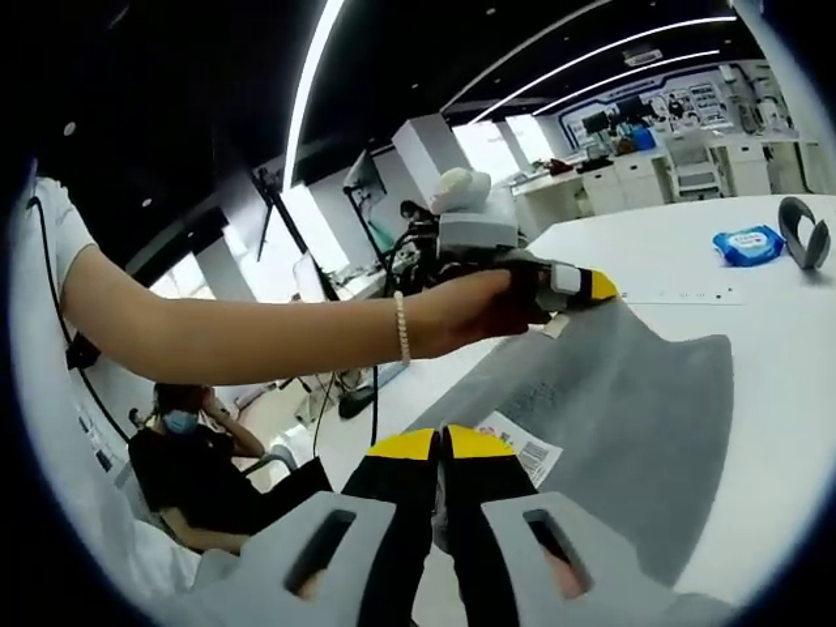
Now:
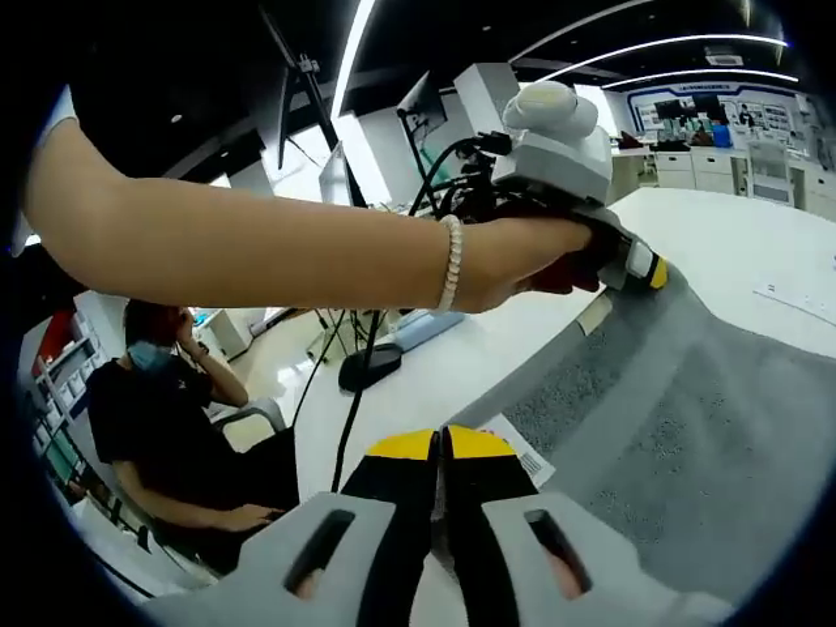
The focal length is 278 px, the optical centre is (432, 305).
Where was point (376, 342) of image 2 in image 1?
[358, 387]
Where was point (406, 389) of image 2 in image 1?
[380, 409]
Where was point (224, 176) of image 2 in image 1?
[190, 255]
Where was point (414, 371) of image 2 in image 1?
[387, 403]
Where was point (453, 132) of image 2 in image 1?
[398, 189]
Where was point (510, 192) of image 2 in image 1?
moved
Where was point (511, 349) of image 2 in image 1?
[436, 375]
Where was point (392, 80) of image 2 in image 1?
[335, 144]
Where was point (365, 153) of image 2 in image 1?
[319, 222]
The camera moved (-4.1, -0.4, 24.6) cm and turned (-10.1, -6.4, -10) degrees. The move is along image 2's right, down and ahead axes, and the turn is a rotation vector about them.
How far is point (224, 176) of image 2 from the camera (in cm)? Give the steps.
In image 1: (190, 255)
Lens distortion: too large to triangulate
Estimated depth ≈ 324.7 cm
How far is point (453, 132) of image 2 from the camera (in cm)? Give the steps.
In image 1: (398, 189)
Lens distortion: too large to triangulate
Estimated depth ≈ 410.3 cm
